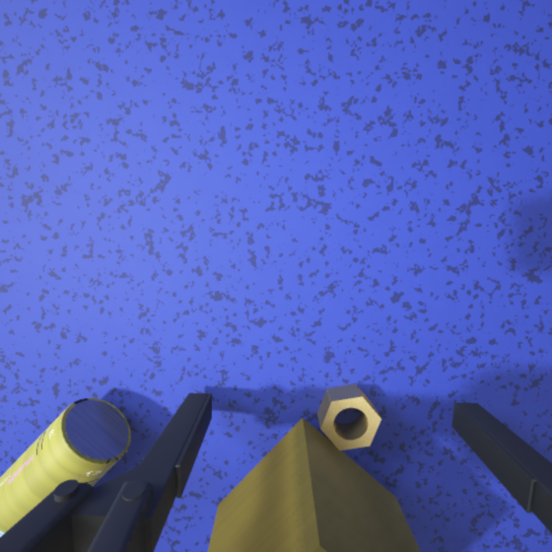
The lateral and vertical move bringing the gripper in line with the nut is 0.9 centimetres right and 0.9 centimetres down.
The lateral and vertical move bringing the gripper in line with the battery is 8.7 centimetres left and 0.4 centimetres down.
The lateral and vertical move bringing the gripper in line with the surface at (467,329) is 5.2 centimetres right and 2.9 centimetres up.
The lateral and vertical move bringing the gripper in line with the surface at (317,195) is 0.6 centimetres left and 7.9 centimetres up.
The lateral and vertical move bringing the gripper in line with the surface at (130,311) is 7.7 centimetres left and 3.5 centimetres up.
